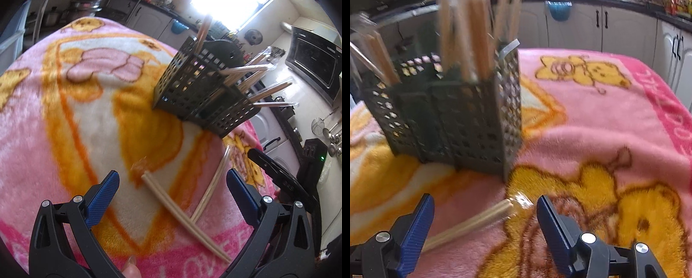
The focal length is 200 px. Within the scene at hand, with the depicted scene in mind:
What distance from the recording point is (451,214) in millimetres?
169

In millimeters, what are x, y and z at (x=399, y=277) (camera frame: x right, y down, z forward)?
(-44, 53, 51)

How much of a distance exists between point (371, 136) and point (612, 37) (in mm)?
1446

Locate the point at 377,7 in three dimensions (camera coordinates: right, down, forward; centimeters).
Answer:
(-55.8, -57.2, 51.8)

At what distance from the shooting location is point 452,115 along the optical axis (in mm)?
162

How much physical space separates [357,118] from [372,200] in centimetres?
28.9

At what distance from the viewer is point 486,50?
107 mm

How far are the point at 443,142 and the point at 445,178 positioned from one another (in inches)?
1.66

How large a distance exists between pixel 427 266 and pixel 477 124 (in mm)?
131

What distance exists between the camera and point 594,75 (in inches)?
15.13

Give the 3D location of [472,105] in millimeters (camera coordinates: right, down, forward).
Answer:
(-37, -26, 148)

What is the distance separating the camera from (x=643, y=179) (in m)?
0.184

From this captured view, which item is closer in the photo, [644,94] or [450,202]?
[450,202]

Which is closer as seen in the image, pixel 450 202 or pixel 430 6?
pixel 450 202

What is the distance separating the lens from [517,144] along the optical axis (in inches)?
8.73

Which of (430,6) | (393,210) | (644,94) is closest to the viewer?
(393,210)

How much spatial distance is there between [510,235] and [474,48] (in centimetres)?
14.4

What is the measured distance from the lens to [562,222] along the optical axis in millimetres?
91

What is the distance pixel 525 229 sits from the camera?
0.156 metres

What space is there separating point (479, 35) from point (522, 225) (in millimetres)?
147

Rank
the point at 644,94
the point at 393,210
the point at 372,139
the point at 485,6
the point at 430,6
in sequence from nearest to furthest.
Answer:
the point at 485,6
the point at 393,210
the point at 372,139
the point at 644,94
the point at 430,6

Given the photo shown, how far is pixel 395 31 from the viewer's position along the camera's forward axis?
0.972m
